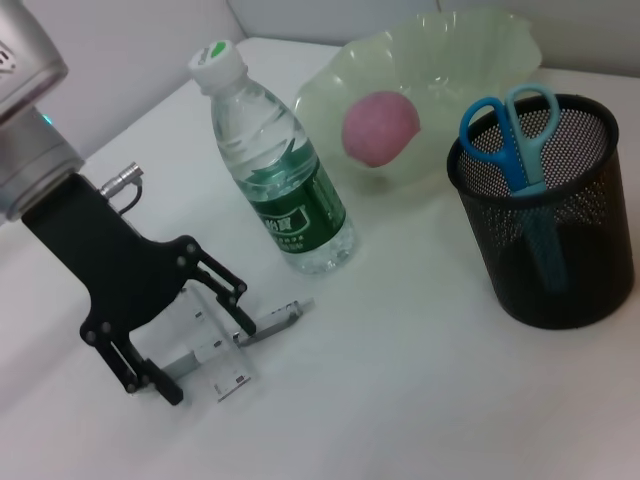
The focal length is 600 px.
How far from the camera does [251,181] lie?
0.407m

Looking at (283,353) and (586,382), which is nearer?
(586,382)

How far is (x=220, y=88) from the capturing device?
0.375 meters

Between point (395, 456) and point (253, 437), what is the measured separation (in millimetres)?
96

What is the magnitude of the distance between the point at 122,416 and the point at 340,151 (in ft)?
0.940

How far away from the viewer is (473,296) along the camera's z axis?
0.388 m

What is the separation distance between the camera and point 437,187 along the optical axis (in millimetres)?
480

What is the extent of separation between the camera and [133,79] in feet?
2.761

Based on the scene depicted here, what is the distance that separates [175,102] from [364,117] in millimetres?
432

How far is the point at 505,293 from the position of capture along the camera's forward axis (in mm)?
351

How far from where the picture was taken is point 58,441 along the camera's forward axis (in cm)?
44.9

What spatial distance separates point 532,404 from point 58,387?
371 mm

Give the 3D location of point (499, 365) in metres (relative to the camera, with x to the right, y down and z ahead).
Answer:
(0.098, 0.070, 0.345)

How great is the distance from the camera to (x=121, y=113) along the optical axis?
84.9 centimetres

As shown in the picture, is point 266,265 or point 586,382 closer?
point 586,382

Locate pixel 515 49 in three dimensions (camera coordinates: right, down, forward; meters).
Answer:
(0.153, -0.156, 0.497)

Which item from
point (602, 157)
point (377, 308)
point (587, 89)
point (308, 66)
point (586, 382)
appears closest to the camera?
point (602, 157)

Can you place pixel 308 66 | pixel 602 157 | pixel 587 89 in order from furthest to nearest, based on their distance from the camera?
pixel 308 66
pixel 587 89
pixel 602 157

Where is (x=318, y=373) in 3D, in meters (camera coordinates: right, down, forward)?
(-0.006, 0.086, 0.394)

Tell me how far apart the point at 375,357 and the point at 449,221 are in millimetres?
123

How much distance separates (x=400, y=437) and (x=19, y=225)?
60.5 centimetres

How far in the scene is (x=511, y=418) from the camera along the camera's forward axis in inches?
12.58

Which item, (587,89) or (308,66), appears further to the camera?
(308,66)
